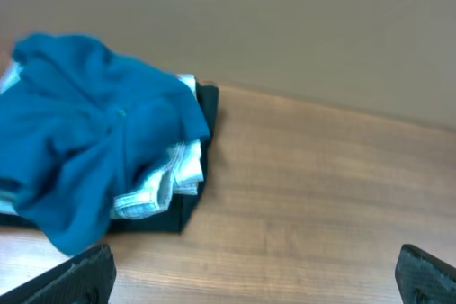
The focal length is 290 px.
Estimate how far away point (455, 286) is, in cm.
6.8
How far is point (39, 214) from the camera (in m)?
0.279
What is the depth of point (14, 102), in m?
0.316
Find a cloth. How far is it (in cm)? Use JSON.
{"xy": [168, 221], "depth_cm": 35.8}
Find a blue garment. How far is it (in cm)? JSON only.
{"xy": [66, 149], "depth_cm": 29.0}
